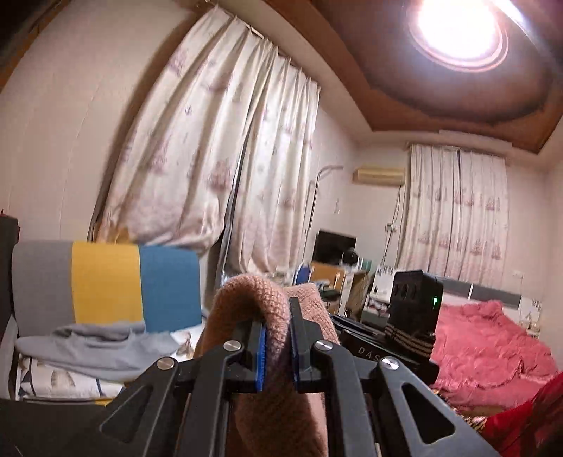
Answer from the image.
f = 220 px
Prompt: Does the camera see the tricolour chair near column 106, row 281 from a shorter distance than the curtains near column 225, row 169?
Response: Yes

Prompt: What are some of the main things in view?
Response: There are long patterned curtains, a fuzzy pinkish-brown cloth, a grey cloth, a dark screen and black gripper parts.

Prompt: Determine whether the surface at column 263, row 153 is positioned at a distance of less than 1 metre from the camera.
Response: No

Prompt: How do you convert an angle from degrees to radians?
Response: Multiply the number of degrees by pi and divide by 180.

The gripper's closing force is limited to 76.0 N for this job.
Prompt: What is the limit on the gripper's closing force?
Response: The closing force is limited to 76.0 N.

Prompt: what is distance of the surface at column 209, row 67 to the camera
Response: 1.03 metres

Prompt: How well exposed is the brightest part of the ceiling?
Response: It is overexposed and glows almost pure white.

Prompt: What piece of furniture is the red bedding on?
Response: Bed

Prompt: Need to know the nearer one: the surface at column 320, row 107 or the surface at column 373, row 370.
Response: The surface at column 373, row 370

